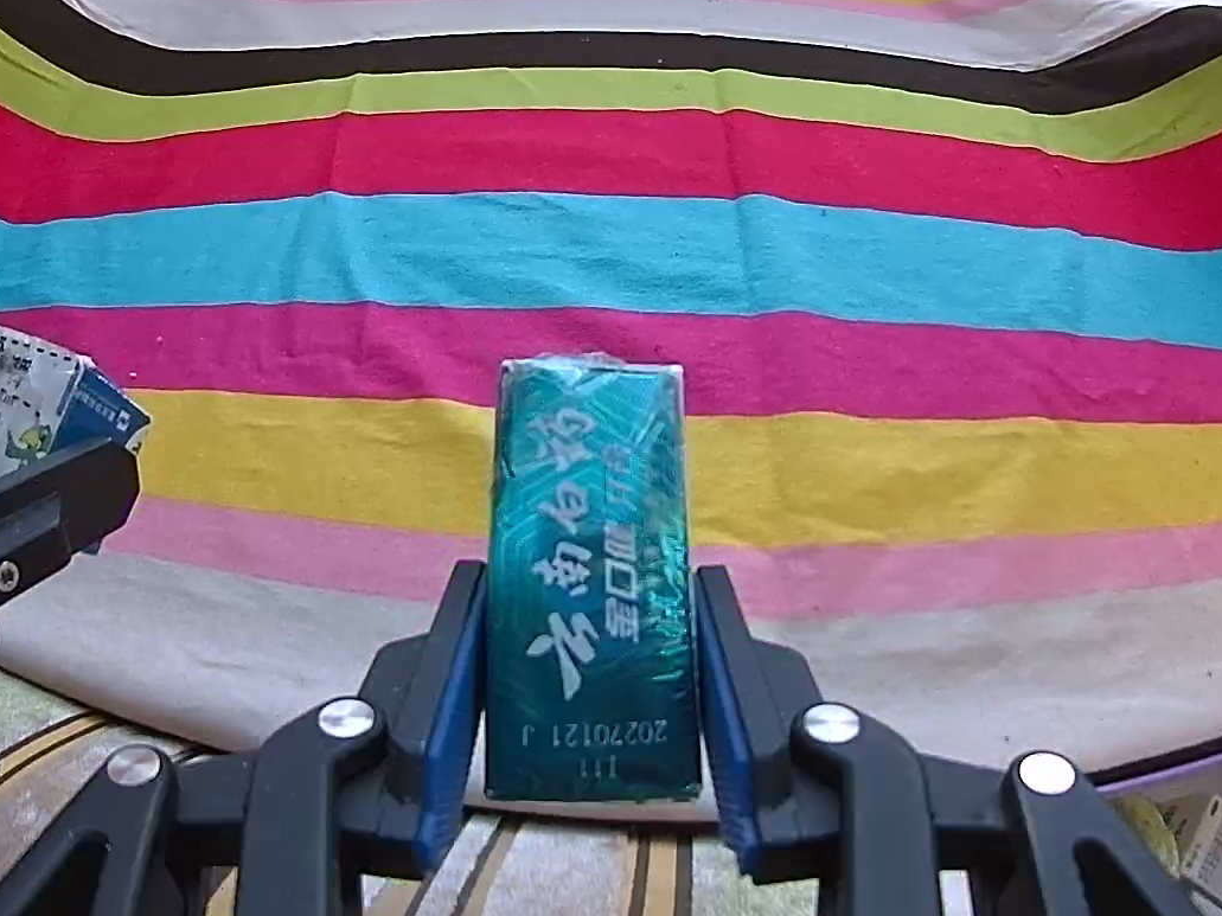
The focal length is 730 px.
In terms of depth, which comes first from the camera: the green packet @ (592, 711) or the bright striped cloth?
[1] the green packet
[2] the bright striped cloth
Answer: [1] the green packet
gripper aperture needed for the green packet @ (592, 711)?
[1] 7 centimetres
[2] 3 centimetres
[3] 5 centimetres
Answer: [2] 3 centimetres
